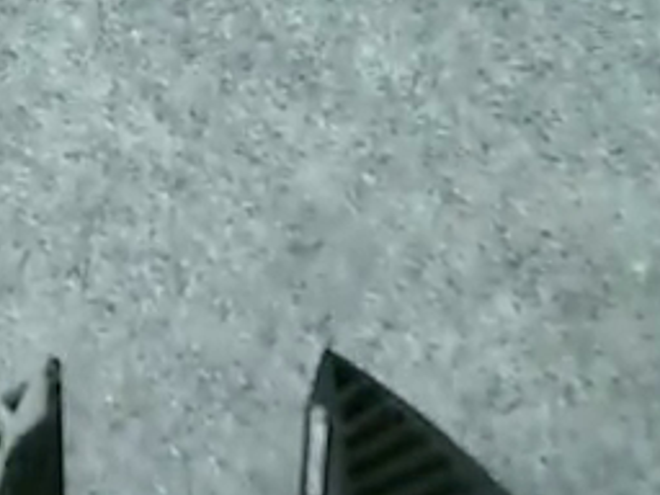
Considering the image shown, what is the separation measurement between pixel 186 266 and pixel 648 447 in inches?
3.05

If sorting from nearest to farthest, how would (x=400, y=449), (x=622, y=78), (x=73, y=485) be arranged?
(x=400, y=449) → (x=73, y=485) → (x=622, y=78)

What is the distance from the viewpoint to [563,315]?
198 mm

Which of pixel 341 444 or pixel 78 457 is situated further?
pixel 78 457

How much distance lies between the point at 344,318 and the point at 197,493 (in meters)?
0.037

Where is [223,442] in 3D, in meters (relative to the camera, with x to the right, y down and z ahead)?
(-0.017, 0.031, 0.186)

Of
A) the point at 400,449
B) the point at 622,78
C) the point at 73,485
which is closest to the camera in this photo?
the point at 400,449

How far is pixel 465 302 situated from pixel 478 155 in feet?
0.087

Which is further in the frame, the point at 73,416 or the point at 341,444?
the point at 73,416

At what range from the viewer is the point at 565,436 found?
0.628ft

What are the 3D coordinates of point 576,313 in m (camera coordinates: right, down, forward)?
(0.039, 0.010, 0.198)

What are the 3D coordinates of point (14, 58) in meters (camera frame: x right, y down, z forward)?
(-0.057, -0.034, 0.204)

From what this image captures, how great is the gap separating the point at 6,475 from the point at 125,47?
0.115 m

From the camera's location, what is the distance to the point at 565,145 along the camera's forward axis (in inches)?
8.18

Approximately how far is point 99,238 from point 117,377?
0.024 meters

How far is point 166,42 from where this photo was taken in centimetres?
20.7

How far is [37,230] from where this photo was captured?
0.194m

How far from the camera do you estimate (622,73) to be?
0.700ft

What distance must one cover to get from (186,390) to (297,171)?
4.3 cm

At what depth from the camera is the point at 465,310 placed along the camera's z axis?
0.645 feet

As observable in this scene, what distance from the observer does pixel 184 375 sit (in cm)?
18.8

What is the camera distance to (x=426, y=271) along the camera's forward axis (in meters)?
0.198
